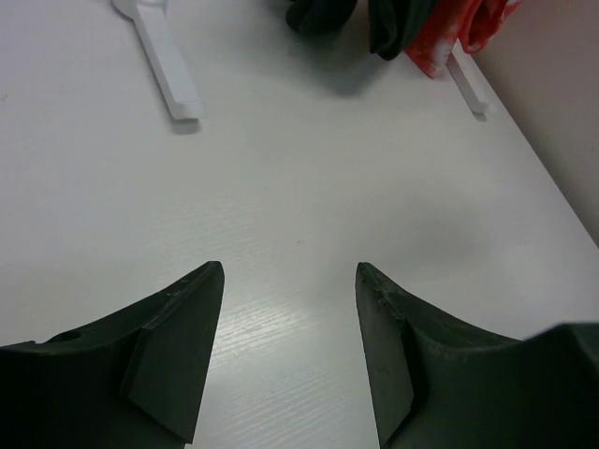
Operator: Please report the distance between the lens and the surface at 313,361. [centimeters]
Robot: Close to 33 centimeters.
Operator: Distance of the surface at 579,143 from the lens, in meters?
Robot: Roughly 0.61 meters from the viewpoint.
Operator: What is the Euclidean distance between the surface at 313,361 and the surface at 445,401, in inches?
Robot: Estimated: 11 inches.
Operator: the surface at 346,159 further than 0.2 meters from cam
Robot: Yes
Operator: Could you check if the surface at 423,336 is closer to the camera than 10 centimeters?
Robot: Yes
